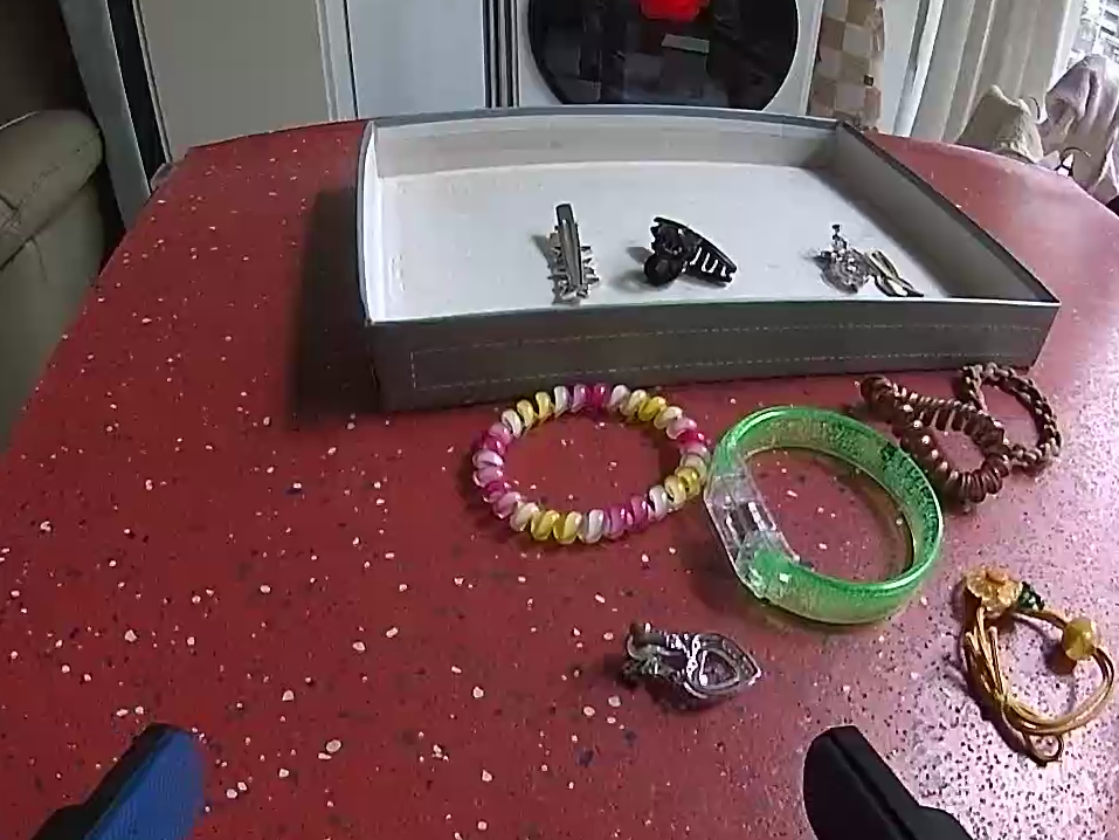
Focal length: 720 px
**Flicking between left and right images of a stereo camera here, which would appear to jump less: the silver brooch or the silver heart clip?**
the silver brooch

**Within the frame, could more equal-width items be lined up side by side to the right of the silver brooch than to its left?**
no

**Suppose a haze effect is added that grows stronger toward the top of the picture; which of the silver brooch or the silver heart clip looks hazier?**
the silver brooch

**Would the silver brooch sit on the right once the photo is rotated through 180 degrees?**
no

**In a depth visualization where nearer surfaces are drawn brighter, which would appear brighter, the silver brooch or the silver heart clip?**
the silver heart clip

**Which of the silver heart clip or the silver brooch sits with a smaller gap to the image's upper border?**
the silver brooch

